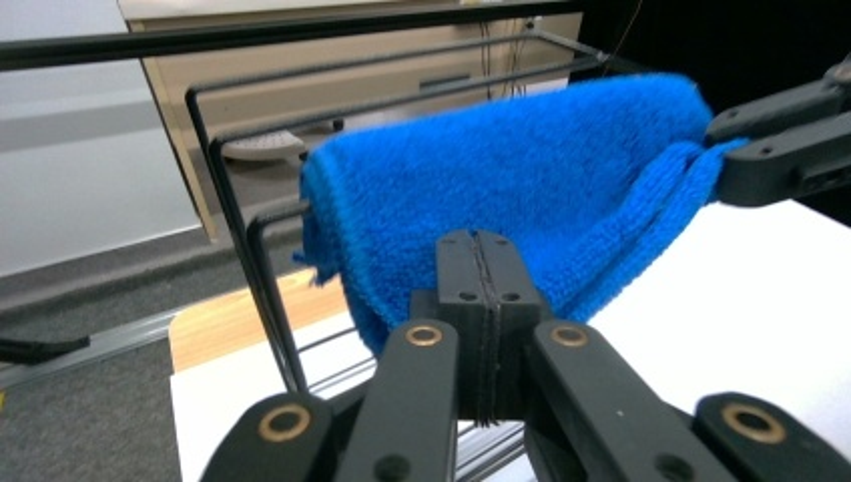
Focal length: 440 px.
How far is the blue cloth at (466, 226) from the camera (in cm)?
14.1
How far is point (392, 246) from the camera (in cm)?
11.9
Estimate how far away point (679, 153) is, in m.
0.148
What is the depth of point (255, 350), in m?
0.389
